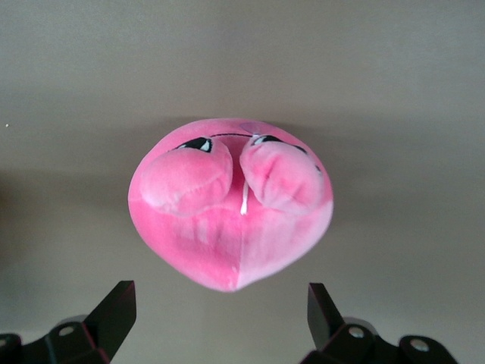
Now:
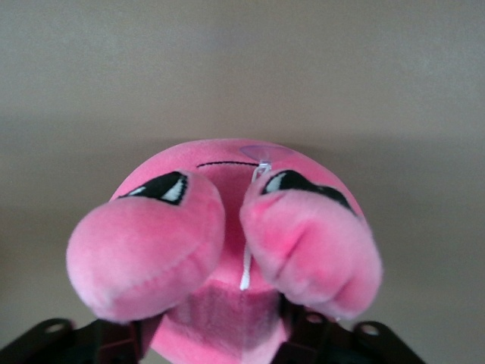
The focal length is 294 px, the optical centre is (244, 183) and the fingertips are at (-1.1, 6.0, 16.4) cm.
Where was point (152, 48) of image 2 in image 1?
[168, 45]
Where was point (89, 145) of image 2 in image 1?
[116, 122]
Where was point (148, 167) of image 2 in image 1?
[173, 137]
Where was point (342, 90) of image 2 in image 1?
[316, 80]
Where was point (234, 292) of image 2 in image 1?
[236, 216]
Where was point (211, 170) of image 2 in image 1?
[219, 141]
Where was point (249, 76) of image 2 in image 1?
[244, 68]
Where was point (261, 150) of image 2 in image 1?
[254, 126]
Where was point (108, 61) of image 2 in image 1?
[132, 54]
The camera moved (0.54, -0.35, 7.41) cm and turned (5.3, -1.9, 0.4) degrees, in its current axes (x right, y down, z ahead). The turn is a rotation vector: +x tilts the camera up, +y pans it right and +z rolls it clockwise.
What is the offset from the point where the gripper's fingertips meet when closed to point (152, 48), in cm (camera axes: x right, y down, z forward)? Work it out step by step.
In image 1: (168, 45)
Lens distortion: small
With the camera's turn undone = (168, 45) rotated by (-5.3, 1.9, -0.4) degrees = (180, 78)
Shift in y = 78 − 48 = 30 px
Pixels from centre = 78 − 183 = -105 px
Depth = (focal length × move down − pixels from centre × move ahead) / shift = (294 × (-0.35) − (-105) × 7.41) / 30 = (-102.9 − (-778.05)) / 30 = 675.15 / 30 = 22.5 cm
Right of the camera = (x − centre x) × depth / focal length = (152 − 244) × 22.5 / 294 = -7.0 cm
Down from the camera = (y − centre y) × depth / focal length = (48 − 183) × 22.5 / 294 = -10.3 cm
From the fingertips = (right, down, depth) − fingertips = (-7.0, -10.3, 22.5) − (-1.1, 6.0, 16.4) = (-5.9, -16.3, 6.1) cm
Would closing now pinch that exact spot? no
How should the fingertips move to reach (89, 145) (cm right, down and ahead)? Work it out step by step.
In image 1: (116, 122)
Lens distortion: small
With the camera's turn undone = (116, 122) rotated by (-5.3, 1.9, -0.4) degrees = (129, 151)
Shift in x = 129 − 89 = 40 px
Pixels from centre = 129 − 244 = -115 px
Depth = (focal length × move right − pixels from centre × move ahead) / shift = (294 × 0.54 − (-115) × 7.41) / 40 = (158.76 − (-852.15)) / 40 = 1010.91 / 40 = 25.3 cm
Right of the camera = (x − centre x) × depth / focal length = (89 − 244) × 25.3 / 294 = -13.3 cm
Down from the camera = (y − centre y) × depth / focal length = (145 − 183) × 25.3 / 294 = -3.3 cm
From the fingertips = (right, down, depth) − fingertips = (-13.3, -3.3, 25.3) − (-1.1, 6.0, 16.4) = (-12.2, -9.3, 8.9) cm
Would closing now pinch that exact spot? no
